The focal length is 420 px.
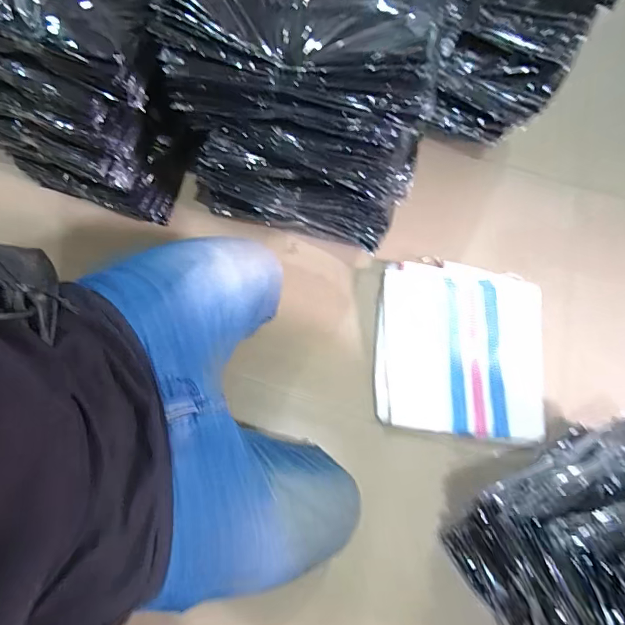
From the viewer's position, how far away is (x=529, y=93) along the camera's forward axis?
0.715 m

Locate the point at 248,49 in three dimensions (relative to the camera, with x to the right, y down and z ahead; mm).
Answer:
(-77, -310, 477)

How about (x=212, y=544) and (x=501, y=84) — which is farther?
(x=501, y=84)

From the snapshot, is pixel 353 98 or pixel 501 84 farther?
pixel 501 84

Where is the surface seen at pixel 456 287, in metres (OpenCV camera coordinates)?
(0.260, -0.050, 0.834)

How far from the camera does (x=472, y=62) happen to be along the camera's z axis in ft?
2.314

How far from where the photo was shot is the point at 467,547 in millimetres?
709

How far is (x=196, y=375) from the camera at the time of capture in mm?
492

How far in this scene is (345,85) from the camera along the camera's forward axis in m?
0.480

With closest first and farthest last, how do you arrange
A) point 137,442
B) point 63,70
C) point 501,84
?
point 137,442
point 63,70
point 501,84

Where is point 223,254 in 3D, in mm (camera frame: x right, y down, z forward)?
(-132, -85, 593)

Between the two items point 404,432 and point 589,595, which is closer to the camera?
point 589,595

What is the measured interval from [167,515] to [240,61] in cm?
51.7

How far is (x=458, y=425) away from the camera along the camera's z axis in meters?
0.771

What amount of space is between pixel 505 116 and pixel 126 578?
34.68 inches

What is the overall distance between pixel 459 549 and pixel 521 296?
0.442 metres

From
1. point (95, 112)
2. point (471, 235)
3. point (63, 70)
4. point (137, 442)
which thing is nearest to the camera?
point (137, 442)

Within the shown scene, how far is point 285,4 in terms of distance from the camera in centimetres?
48.7

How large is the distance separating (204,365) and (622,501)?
53.2 centimetres

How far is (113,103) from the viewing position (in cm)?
54.7

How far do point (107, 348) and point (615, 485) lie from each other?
64.9cm

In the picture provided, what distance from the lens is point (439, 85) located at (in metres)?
0.755

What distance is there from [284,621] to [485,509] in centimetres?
34.5
